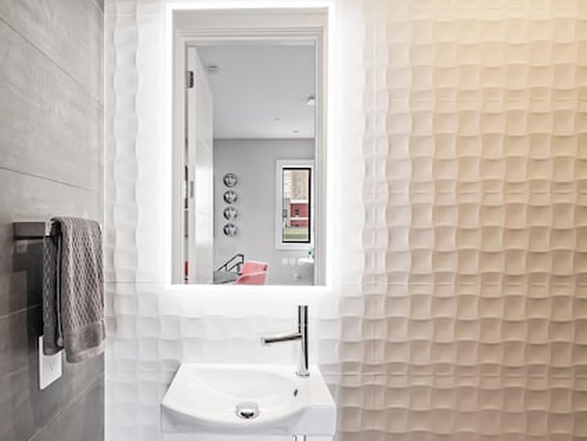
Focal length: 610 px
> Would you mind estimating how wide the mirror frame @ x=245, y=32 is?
0.43 m
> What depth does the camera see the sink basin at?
1.60 m
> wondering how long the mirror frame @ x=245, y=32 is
0.78 m
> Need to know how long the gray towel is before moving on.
0.30 m
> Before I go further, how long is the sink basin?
0.43 m
